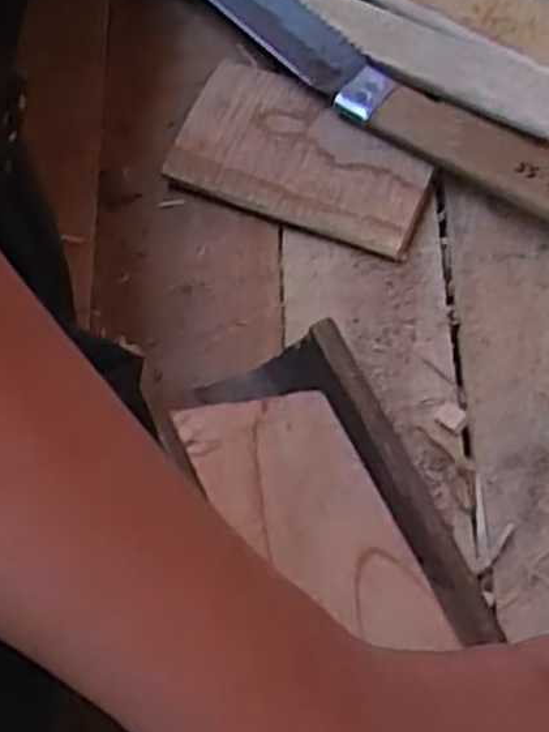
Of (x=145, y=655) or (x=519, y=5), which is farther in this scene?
(x=519, y=5)

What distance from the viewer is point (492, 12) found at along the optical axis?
0.431m

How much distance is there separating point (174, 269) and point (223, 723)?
0.795 feet

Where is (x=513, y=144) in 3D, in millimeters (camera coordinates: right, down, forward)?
(105, -98, 406)

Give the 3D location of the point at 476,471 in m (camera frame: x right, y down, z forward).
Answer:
(0.079, 0.041, 0.367)

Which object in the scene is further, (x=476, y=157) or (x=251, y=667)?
(x=476, y=157)

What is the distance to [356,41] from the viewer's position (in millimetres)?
429

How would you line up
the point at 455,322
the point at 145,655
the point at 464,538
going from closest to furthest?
the point at 145,655
the point at 464,538
the point at 455,322

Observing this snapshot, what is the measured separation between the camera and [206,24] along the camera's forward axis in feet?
1.481

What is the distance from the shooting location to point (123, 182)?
423 millimetres

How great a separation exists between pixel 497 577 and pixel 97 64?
0.966 ft

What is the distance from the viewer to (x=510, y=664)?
10.49 inches

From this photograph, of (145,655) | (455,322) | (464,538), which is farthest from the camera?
(455,322)

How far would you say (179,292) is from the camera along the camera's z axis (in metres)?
0.404

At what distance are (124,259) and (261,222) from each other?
64mm

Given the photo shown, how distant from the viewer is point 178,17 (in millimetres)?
454

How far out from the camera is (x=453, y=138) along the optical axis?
1.320 ft

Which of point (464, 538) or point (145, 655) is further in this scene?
point (464, 538)

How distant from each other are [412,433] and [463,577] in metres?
0.070

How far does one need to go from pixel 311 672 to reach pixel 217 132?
270mm

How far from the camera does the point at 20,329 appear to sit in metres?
0.186

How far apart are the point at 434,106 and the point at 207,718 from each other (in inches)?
11.81

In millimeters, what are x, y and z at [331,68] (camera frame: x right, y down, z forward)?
(27, -137, 420)
